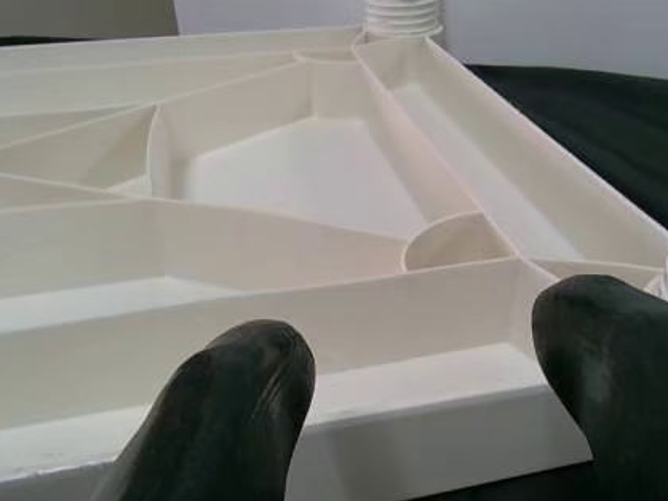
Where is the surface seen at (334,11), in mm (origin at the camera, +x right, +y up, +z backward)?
(1, 169, -465)

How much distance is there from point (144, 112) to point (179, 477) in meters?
0.282

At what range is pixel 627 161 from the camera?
0.342 metres

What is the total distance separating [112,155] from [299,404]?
0.806 ft

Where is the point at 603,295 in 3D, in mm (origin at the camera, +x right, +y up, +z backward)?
(36, -6, -86)

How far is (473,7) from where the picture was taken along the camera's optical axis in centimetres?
42.9

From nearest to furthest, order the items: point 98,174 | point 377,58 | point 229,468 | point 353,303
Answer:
point 229,468 < point 353,303 < point 98,174 < point 377,58

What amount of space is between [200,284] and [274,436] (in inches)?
6.08

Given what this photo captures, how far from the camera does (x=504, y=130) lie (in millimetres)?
311

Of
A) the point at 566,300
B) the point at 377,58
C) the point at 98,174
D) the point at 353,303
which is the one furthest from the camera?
the point at 377,58

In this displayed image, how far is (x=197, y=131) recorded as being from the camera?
0.344 meters

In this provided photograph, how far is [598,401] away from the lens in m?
0.077

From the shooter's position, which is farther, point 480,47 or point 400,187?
point 480,47

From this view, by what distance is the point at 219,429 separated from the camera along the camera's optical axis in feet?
0.220

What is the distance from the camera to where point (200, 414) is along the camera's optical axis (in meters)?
0.069

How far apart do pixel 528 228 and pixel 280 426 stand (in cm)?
20.1

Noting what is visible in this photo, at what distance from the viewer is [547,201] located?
26.0cm

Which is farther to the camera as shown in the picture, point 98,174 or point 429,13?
point 429,13

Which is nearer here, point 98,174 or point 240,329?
point 240,329

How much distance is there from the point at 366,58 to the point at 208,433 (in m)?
0.393

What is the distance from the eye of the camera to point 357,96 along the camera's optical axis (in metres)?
0.389

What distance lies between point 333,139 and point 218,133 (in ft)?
0.207

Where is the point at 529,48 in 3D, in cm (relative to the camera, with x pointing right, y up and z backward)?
(12.9, 13.3, -42.5)
